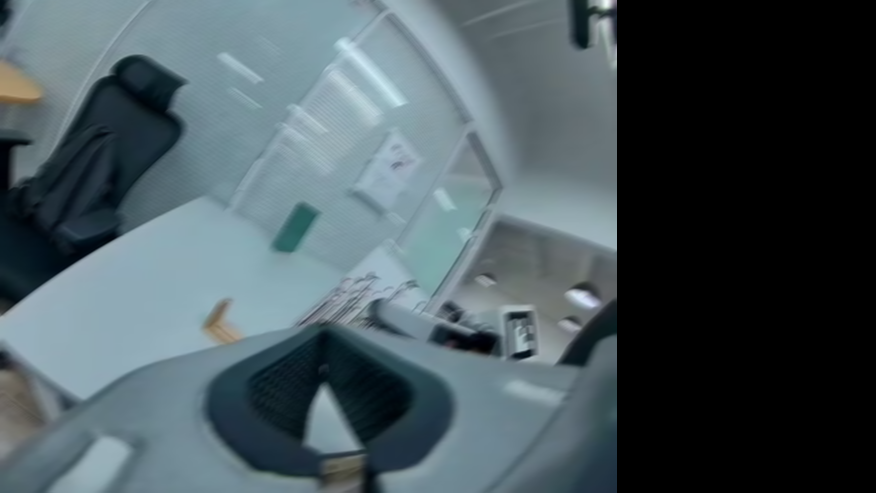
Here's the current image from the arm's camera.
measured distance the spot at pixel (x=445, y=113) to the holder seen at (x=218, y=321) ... 72 inches
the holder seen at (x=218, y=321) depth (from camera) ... 13 inches
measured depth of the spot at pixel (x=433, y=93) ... 42 inches
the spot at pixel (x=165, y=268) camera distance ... 15 inches
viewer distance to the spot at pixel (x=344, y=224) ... 49 inches
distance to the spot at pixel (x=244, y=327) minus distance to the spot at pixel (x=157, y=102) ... -9 inches
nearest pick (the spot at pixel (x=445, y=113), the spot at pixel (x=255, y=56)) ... the spot at pixel (x=255, y=56)
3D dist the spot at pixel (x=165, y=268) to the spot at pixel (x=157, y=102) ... 29 inches
